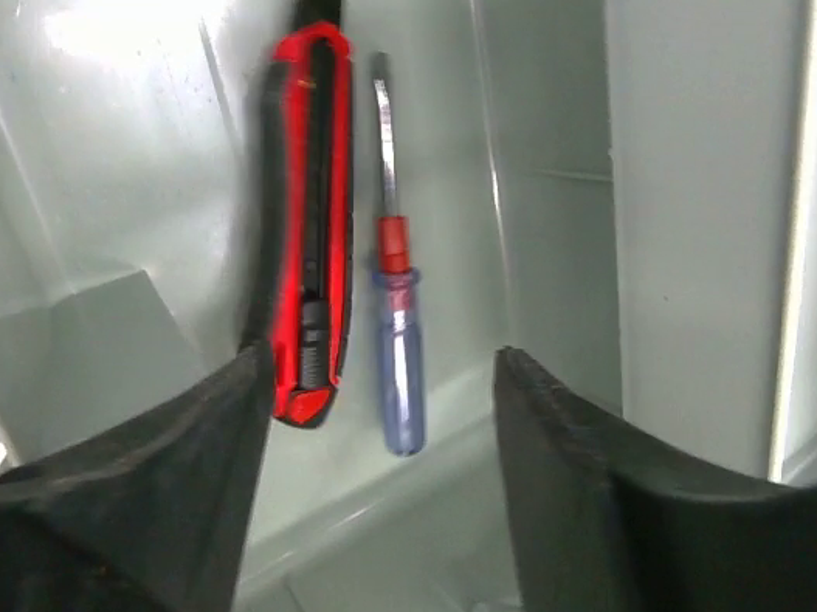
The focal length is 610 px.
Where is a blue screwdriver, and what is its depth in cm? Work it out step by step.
Position in the image: (400, 340)
Opposite edges: (387, 54), (404, 457)
Apparent size = sqrt((404 - 387)^2 + (457 - 54)^2) = 403 px
Physical size: about 18.0 cm
Distance from the camera = focal length * physical size / apparent size = 610 * 18.0 / 403 = 27.2 cm
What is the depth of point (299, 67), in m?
0.204
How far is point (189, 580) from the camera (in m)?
0.090
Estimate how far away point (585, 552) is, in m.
0.075
